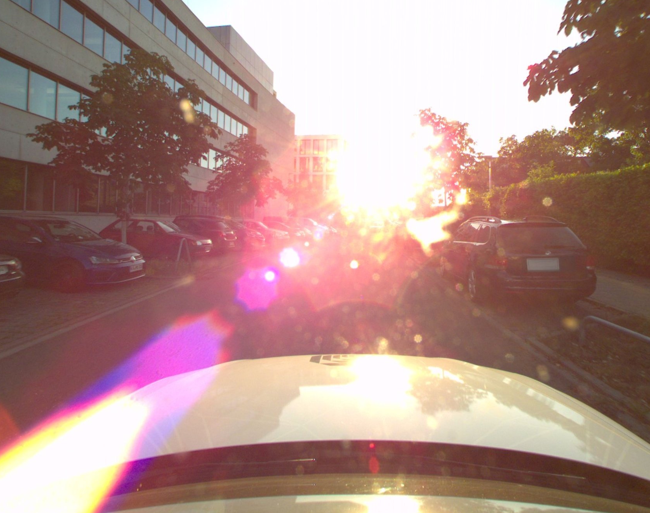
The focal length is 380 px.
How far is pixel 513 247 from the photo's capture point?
570 centimetres

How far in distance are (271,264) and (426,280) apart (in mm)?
5659

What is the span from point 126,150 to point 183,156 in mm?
1456

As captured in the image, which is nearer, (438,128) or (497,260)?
(497,260)

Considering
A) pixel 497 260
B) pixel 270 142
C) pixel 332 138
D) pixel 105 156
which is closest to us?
pixel 497 260

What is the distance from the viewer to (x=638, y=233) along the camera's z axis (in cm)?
818

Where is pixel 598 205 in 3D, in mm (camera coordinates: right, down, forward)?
(6994, -1303, 9352)

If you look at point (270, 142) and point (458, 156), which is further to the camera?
point (270, 142)

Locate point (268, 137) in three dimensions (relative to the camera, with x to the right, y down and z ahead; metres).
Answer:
(-6.03, -12.60, 39.37)

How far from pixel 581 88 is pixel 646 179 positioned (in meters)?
5.45

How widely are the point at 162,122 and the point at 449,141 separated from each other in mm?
8745

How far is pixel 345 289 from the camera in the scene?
8137 mm

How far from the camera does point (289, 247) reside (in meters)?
22.0

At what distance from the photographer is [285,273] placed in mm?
10736

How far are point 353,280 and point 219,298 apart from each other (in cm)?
324

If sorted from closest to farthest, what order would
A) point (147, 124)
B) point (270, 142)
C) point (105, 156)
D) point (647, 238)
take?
point (647, 238)
point (147, 124)
point (105, 156)
point (270, 142)

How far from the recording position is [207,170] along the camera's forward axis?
27.4 m

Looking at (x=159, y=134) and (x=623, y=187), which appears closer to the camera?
(x=623, y=187)

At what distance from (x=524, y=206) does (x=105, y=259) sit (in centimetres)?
1318

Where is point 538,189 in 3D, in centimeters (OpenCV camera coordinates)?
(731, -227, 1253)

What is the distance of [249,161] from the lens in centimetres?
1922

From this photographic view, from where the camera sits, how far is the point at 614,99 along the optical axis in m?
3.14

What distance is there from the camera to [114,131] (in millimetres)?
8961
